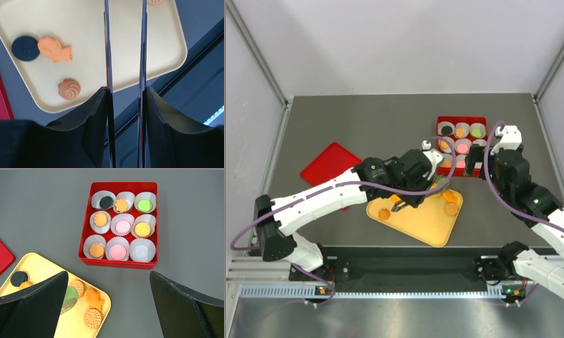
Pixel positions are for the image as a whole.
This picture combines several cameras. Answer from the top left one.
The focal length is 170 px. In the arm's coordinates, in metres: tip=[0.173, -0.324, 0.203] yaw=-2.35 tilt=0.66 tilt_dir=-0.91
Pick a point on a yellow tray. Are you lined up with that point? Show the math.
Yellow tray: pixel (114, 41)
Going straight down, the gripper lands at: (118, 57)
Error right in the picture: about -0.007 m
Error up in the picture: about 0.031 m
Picture right, in the arm's axes = (cos(yaw), sin(yaw)) = (cos(-2.35), sin(-2.35)) = (-0.703, -0.711)
Picture up, in the arm's axes = (-sin(yaw), cos(yaw)) = (0.711, -0.703)
Move = error right * picture right + error up * picture up = -0.007 * (-0.703, -0.711) + 0.031 * (0.711, -0.703) = (0.027, -0.017) m
New position = tip + move = (0.173, -0.324) + (0.027, -0.017) = (0.200, -0.341) m
Distance to move = sqrt(0.027^2 + (-0.017)^2) = 0.032 m
Lined up (within 0.02 m)? 0.032 >= 0.02, so no
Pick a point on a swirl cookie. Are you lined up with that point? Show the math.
Swirl cookie: pixel (69, 88)
Going straight down, the gripper lands at: (118, 57)
Error right in the picture: about -0.095 m
Error up in the picture: about -0.056 m
Picture right, in the arm's axes = (cos(yaw), sin(yaw)) = (cos(-2.35), sin(-2.35)) = (-0.703, -0.711)
Picture up, in the arm's axes = (-sin(yaw), cos(yaw)) = (0.711, -0.703)
Move = error right * picture right + error up * picture up = -0.095 * (-0.703, -0.711) + (-0.056) * (0.711, -0.703) = (0.027, 0.107) m
New position = tip + move = (0.173, -0.324) + (0.027, 0.107) = (0.200, -0.217) m
Distance to move = sqrt(0.027^2 + 0.107^2) = 0.110 m
Lined up (within 0.02 m)? 0.110 >= 0.02, so no
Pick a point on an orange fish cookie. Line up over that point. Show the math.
Orange fish cookie: pixel (54, 49)
Going straight down, the gripper lands at: (118, 57)
Error right in the picture: about -0.113 m
Error up in the picture: about 0.020 m
Picture right, in the arm's axes = (cos(yaw), sin(yaw)) = (cos(-2.35), sin(-2.35)) = (-0.703, -0.711)
Picture up, in the arm's axes = (-sin(yaw), cos(yaw)) = (0.711, -0.703)
Move = error right * picture right + error up * picture up = -0.113 * (-0.703, -0.711) + 0.020 * (0.711, -0.703) = (0.094, 0.066) m
New position = tip + move = (0.173, -0.324) + (0.094, 0.066) = (0.267, -0.258) m
Distance to move = sqrt(0.094^2 + 0.066^2) = 0.115 m
Lined up to begin with (within 0.02 m)? 0.115 >= 0.02, so no
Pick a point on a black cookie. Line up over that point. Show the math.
Black cookie: pixel (25, 47)
Going straight down, the gripper lands at: (118, 57)
Error right in the picture: about -0.164 m
Error up in the picture: about 0.025 m
Picture right, in the arm's axes = (cos(yaw), sin(yaw)) = (cos(-2.35), sin(-2.35)) = (-0.703, -0.711)
Picture up, in the arm's axes = (-sin(yaw), cos(yaw)) = (0.711, -0.703)
Move = error right * picture right + error up * picture up = -0.164 * (-0.703, -0.711) + 0.025 * (0.711, -0.703) = (0.133, 0.099) m
New position = tip + move = (0.173, -0.324) + (0.133, 0.099) = (0.306, -0.225) m
Distance to move = sqrt(0.133^2 + 0.099^2) = 0.166 m
Lined up to begin with (within 0.02 m)? 0.166 >= 0.02, so no
